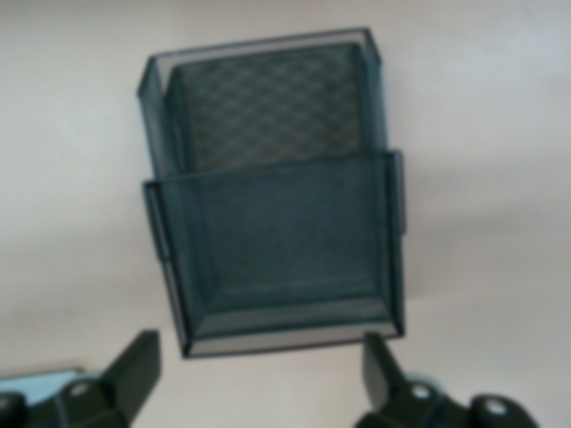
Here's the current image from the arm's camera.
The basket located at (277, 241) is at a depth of 49.9 cm.
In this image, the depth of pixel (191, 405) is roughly 57.2 cm.
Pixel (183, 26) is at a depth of 44.3 cm.
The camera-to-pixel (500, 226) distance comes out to 49.5 cm.
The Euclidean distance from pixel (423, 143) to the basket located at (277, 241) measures 24.4 cm.
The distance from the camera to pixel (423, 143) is 47.0 cm.
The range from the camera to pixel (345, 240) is 49.7 cm.
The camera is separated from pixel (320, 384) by 55.9 cm.
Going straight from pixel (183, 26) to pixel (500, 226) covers 51.7 cm.
